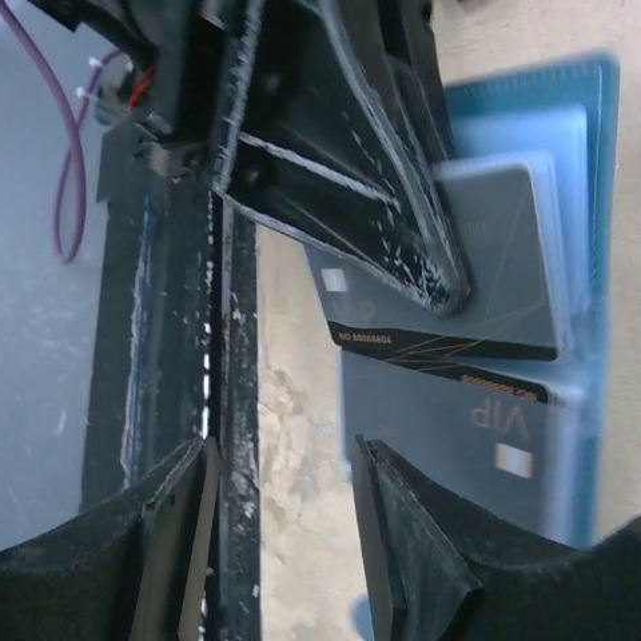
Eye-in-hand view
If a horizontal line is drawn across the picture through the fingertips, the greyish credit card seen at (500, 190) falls above it.
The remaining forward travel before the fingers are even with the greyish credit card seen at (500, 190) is 5cm.
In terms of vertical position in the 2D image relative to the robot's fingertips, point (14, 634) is further down.
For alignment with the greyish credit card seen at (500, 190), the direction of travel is right.
